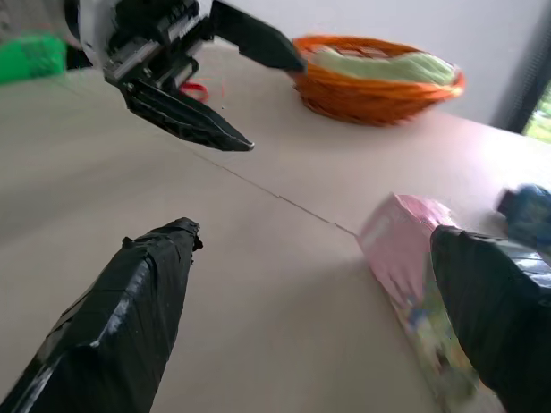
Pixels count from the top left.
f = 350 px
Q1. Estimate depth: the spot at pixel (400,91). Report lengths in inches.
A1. 18.2in.

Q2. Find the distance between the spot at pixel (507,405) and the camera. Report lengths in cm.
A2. 6.8cm.

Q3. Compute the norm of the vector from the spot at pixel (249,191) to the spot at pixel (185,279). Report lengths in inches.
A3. 10.0in.

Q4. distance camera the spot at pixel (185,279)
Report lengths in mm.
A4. 91mm.

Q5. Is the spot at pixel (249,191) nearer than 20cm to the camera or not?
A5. No.

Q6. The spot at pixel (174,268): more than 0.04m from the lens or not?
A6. Yes.

